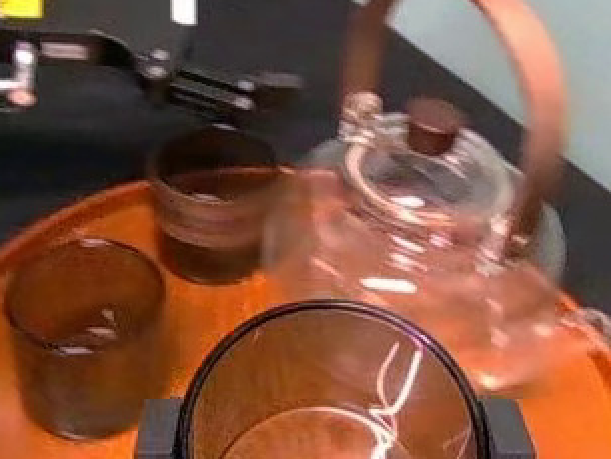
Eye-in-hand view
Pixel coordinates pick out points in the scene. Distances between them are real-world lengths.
Q: dist point (277, 79) to point (295, 355)?
A: Estimated: 0.21 m.
Q: Which is at less depth: point (381, 383) or point (423, 67)?
A: Point (381, 383) is closest.
Q: Guess how far point (295, 355) is from the lens.
A: It's about 0.20 m away.
Q: How much more distant from the viewpoint is point (1, 141) than point (335, 271)?
A: Roughly 0.16 m.
Q: Need depth of point (599, 173) from the camera.
A: That's 0.55 m.
Q: Depth of point (277, 79) from the viewer?
A: Maybe 0.38 m.
Q: How long would a straight line from point (599, 173) to point (335, 271) be?
A: Around 0.28 m.
